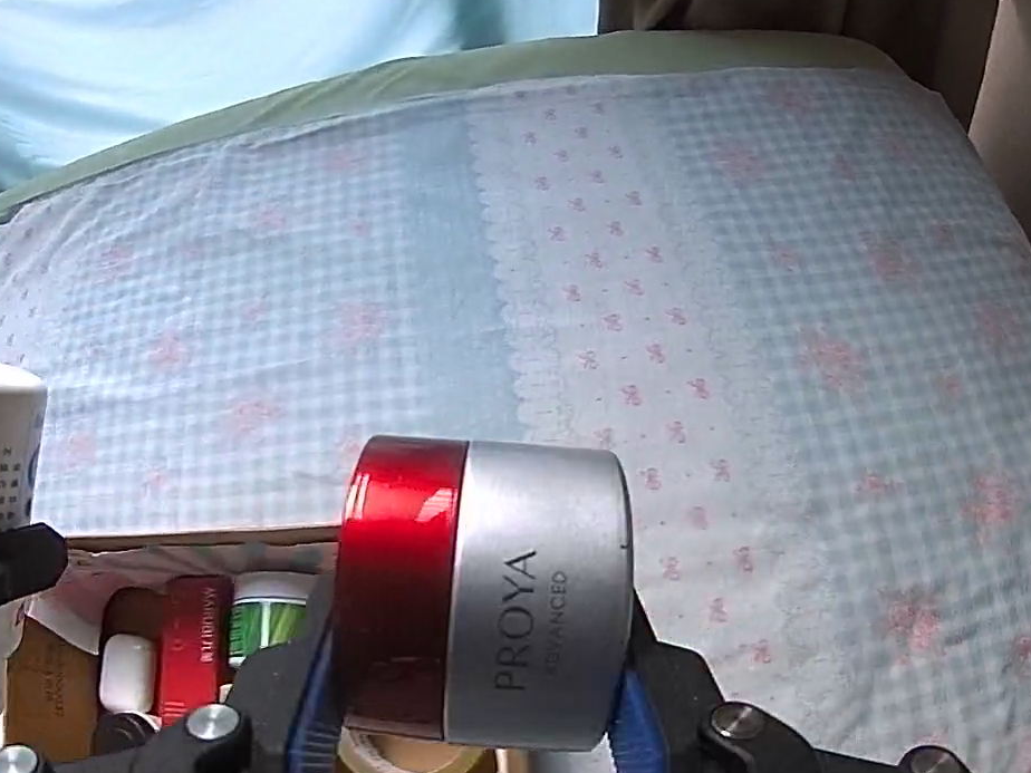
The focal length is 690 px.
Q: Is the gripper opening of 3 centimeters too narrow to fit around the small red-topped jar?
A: yes
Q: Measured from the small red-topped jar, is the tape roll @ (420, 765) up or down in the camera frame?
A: down
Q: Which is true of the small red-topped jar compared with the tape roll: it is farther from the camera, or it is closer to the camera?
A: closer
